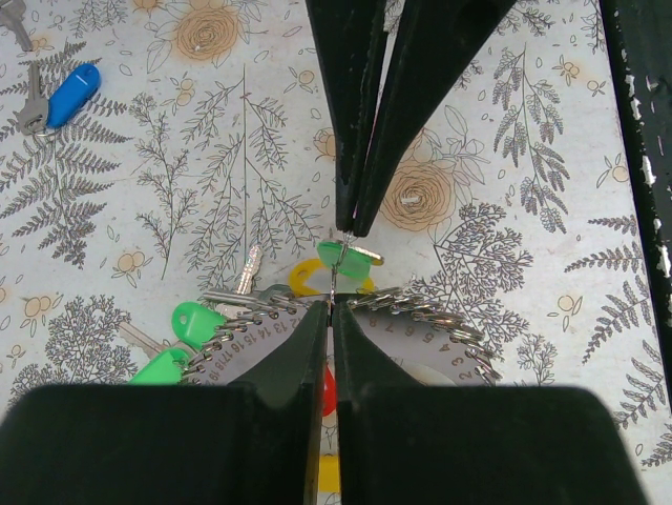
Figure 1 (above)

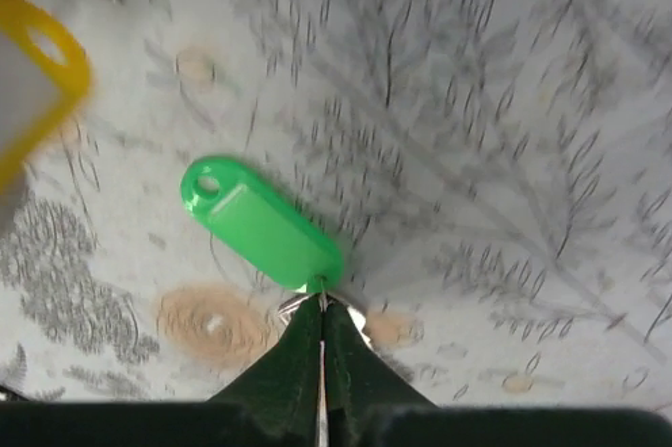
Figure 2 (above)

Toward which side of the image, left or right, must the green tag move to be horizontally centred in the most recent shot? right
